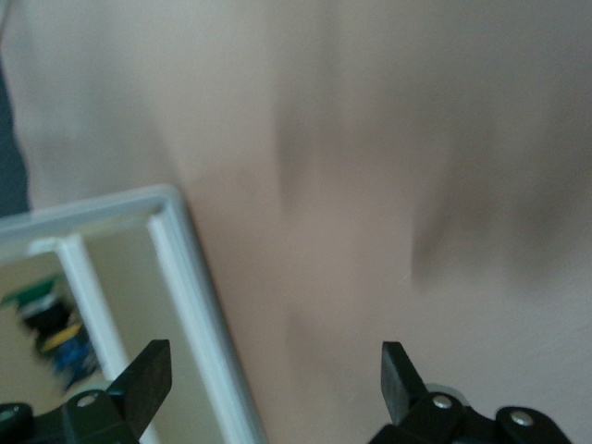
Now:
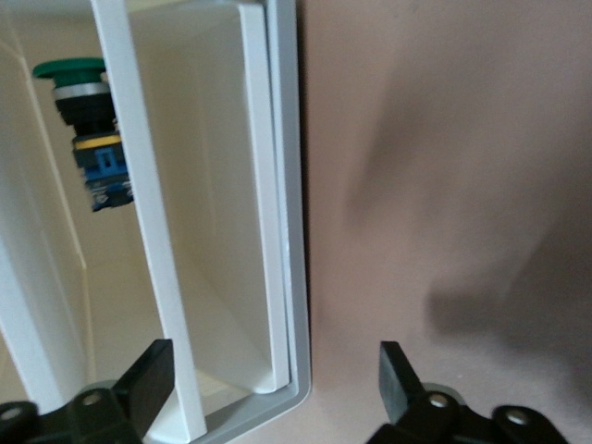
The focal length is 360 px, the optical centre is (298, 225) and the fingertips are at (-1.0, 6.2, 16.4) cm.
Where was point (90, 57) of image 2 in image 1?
[44, 276]
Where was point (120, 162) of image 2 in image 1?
[81, 343]
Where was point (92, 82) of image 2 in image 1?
[49, 293]
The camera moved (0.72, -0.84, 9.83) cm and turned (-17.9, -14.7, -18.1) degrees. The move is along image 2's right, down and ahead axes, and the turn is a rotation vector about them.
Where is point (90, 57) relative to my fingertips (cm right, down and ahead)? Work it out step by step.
Same point in image 1: (44, 276)
Lens distortion: small
With the camera's turn undone = (44, 276) rotated by (17.9, 14.7, 18.1) degrees = (171, 104)
Parallax in x = 171 - 90 = 81 px
Pixels from centre = 171 - 298 = -127 px
Depth = (focal length * move right - pixels from centre * move ahead) / parallax = (360 * 0.72 - (-127) * 9.83) / 81 = (259.2 - (-1248.41)) / 81 = 1507.61 / 81 = 18.6 cm
Right of the camera ≈ -10.9 cm
Down from the camera ≈ -8.8 cm
From the fingertips = (right, down, depth) - fingertips = (-10.9, -8.8, 18.6) - (-1.0, 6.2, 16.4) = (-9.9, -15.0, 2.2) cm
Between the fingers? no
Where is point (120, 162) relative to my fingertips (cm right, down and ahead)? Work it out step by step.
Same point in image 1: (81, 343)
Lens distortion: small
With the camera's turn undone = (81, 343) rotated by (17.9, 14.7, 18.1) degrees = (190, 172)
Parallax in x = 190 - 120 = 70 px
Pixels from centre = 190 - 298 = -108 px
Depth = (focal length * move right - pixels from centre * move ahead) / parallax = (360 * 0.72 - (-108) * 9.83) / 70 = (259.2 - (-1061.64)) / 70 = 1320.84 / 70 = 18.9 cm
Right of the camera = (x - centre x) * depth / focal length = (120 - 298) * 18.9 / 360 = -9.3 cm
Down from the camera = (y - centre y) * depth / focal length = (162 - 225) * 18.9 / 360 = -3.3 cm
From the fingertips = (right, down, depth) - fingertips = (-9.3, -3.3, 18.9) - (-1.0, 6.2, 16.4) = (-8.3, -9.5, 2.5) cm
Between the fingers? no
